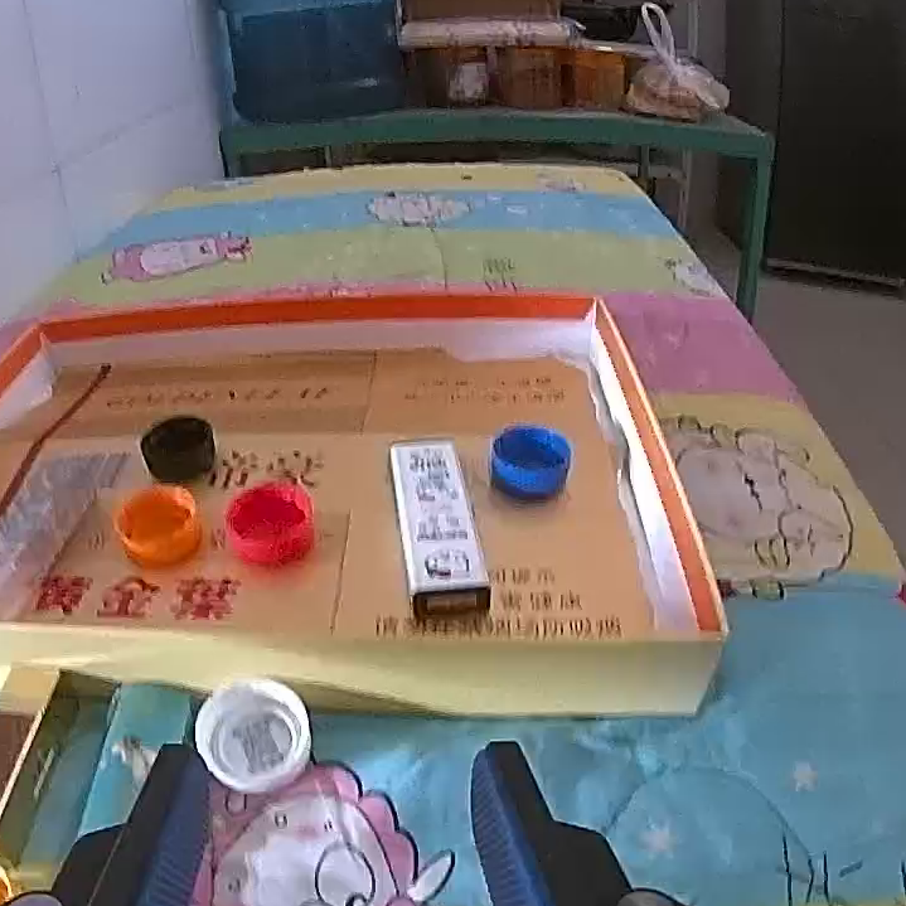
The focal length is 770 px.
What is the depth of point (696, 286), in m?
0.452
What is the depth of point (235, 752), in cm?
20.7
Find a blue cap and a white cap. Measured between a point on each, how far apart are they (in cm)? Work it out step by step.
Blue cap: pixel (532, 459), depth ≈ 29.9 cm
White cap: pixel (252, 731), depth ≈ 20.9 cm
Offset in the image plane ≈ 13.3 cm
Depth offset = 29.9 − 20.9 = 9.0 cm
Total distance = √(offset in the image plane² + depth offset²) = √(13.3² + 9.0²) = 16.1 cm
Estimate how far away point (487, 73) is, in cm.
97.1
